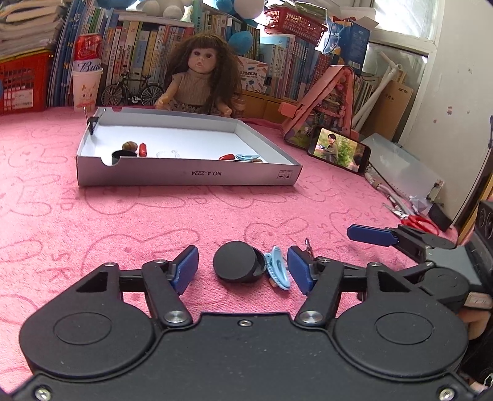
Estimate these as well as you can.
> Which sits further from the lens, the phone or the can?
the phone
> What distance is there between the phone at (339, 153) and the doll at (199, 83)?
380 mm
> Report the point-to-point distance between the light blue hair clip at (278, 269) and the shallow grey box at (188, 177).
144 mm
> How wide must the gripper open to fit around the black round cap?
42 mm
